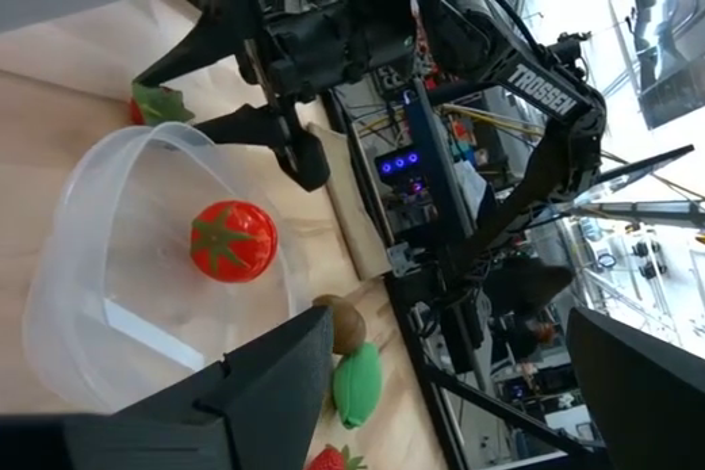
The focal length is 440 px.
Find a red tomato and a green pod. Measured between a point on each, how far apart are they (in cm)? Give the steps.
Red tomato: pixel (233, 249), depth ~ 25.9 cm
Green pod: pixel (359, 370), depth ~ 39.6 cm
Gap in the image plane ~ 12.4 cm
Depth gap = 39.6 - 25.9 = 13.7 cm
Distance = sqrt(gap in the image plane**2 + depth gap**2) = sqrt(12.4**2 + 13.7**2) = 18.5 cm
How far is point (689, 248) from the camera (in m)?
3.784
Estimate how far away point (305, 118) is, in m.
0.590
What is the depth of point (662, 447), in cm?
7.2
